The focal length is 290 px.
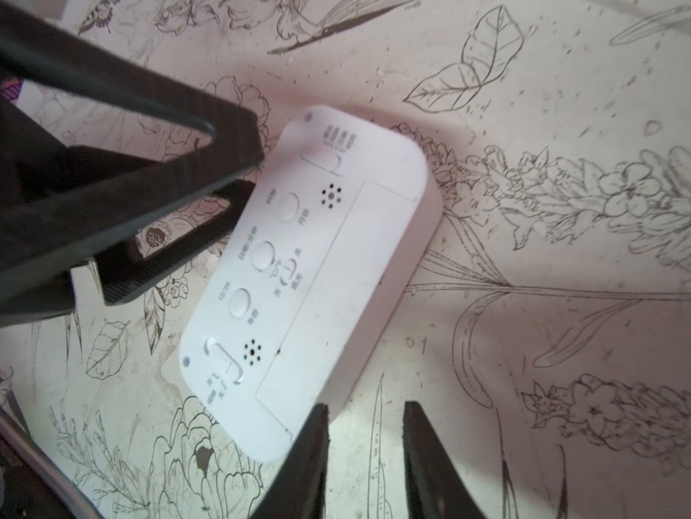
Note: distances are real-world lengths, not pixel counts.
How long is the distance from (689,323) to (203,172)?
0.584ft

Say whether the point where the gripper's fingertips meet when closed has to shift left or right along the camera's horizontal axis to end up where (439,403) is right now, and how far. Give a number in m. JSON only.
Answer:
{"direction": "right", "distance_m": 0.038}

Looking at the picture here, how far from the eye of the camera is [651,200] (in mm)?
112

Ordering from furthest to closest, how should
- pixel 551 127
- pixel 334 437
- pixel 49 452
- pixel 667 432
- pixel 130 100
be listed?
1. pixel 49 452
2. pixel 334 437
3. pixel 551 127
4. pixel 667 432
5. pixel 130 100

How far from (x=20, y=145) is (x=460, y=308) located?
180 millimetres

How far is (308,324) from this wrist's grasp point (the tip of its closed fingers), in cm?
4.0

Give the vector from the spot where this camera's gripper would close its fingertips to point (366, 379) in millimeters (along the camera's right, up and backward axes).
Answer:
(4, -9, -57)

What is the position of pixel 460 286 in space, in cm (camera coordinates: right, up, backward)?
(5.6, -1.2, -13.9)

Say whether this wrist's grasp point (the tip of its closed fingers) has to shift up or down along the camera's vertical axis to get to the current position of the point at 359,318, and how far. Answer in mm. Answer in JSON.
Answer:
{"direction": "up", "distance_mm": 28}

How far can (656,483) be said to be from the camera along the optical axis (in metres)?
0.101

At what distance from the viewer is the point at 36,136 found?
0.379ft

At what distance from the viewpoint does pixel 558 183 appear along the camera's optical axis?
127 mm

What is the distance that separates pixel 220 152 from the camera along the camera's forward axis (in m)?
0.089

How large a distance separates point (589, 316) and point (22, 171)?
220 mm

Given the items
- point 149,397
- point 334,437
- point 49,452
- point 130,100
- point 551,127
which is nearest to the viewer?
point 130,100

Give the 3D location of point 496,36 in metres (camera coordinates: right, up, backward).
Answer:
(0.080, 0.110, -0.147)

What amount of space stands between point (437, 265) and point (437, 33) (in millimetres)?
124

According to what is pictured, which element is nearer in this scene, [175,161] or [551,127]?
[175,161]

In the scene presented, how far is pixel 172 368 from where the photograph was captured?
0.696 ft

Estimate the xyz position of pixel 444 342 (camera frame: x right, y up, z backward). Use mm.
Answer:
(48, -37, -139)

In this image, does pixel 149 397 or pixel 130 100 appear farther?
pixel 149 397

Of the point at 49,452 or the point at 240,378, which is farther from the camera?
the point at 49,452

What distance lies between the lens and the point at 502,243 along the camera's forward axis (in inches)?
5.25

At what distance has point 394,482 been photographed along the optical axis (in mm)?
140

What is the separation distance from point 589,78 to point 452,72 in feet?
0.210

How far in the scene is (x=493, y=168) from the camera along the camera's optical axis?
14.0 centimetres

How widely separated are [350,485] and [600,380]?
123mm
